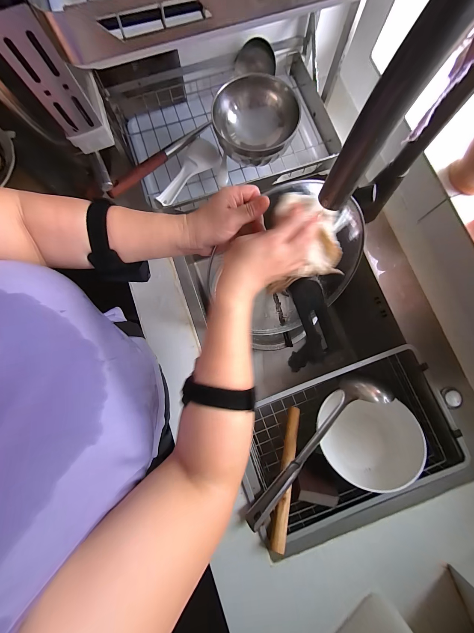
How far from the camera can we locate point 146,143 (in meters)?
0.520

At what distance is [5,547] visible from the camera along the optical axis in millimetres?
129

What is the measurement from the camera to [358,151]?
0.193 metres

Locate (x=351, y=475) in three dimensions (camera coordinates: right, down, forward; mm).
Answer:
(219, 303, 470)

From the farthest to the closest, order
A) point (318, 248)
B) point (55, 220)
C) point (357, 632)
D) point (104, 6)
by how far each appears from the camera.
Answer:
point (357, 632), point (318, 248), point (55, 220), point (104, 6)

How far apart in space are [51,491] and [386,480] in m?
0.543

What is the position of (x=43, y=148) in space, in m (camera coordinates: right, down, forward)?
(-0.416, -0.361, 0.530)

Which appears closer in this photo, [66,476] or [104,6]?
[66,476]

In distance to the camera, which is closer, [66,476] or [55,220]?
[66,476]

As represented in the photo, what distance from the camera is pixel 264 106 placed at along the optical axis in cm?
44.5

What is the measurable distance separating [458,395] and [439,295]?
0.643ft

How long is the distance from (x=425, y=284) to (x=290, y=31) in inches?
22.24

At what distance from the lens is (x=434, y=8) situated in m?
0.126

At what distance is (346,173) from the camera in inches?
8.36

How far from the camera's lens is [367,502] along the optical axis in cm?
43.4

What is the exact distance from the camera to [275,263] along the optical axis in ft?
0.955

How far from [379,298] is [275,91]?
43.6 centimetres

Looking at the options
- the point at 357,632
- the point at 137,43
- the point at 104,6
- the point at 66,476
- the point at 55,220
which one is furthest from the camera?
the point at 357,632

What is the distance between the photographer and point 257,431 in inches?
21.62

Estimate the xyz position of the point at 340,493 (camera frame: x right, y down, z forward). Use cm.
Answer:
(19.4, 33.3, 46.3)

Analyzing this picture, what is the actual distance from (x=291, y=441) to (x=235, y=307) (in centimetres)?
36.9

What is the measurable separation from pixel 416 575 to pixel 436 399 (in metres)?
0.296

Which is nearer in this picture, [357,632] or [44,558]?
[44,558]
